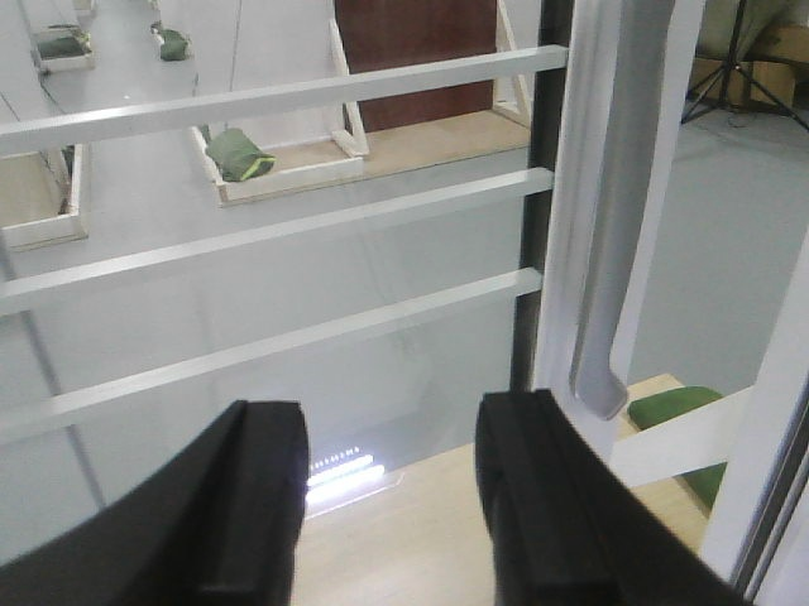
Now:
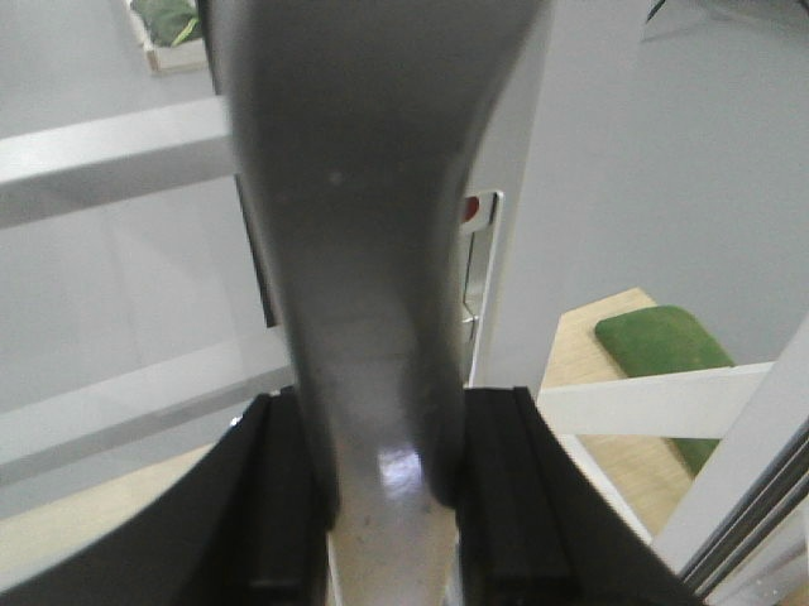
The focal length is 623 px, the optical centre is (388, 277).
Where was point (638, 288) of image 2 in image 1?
[669, 373]
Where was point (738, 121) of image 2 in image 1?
[751, 229]
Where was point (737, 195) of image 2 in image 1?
[756, 291]
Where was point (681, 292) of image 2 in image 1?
[712, 376]
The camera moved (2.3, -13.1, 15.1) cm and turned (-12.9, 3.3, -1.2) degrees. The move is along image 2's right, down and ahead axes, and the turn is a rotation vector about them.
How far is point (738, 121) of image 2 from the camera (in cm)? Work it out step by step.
In image 1: (751, 229)
Lens distortion: small
Without the rotation = (751, 229) rotated by (12.9, -3.3, 1.2) degrees = (721, 94)
Shift in y = 94 - 121 = -27 px
Pixels from centre = 94 - 277 = -183 px
Depth = (focal length × move down - pixels from centre × move ahead) / shift = (623 × (-13.1) - (-183) × 15.1) / (-27) = (-8161.3 - (-2763.3)) / (-27) = -5398 / (-27) = 199.9 cm
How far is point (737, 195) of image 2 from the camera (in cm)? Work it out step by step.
In image 1: (756, 291)
Lens distortion: small
Without the rotation = (756, 291) rotated by (12.9, -3.3, 1.2) degrees = (716, 158)
Shift in y = 158 - 195 = -37 px
Pixels from centre = 158 - 277 = -119 px
Depth = (focal length × move down - pixels from centre × move ahead) / shift = (623 × (-13.1) - (-119) × 15.1) / (-37) = (-8161.3 - (-1796.9)) / (-37) = -6364.4 / (-37) = 172.0 cm
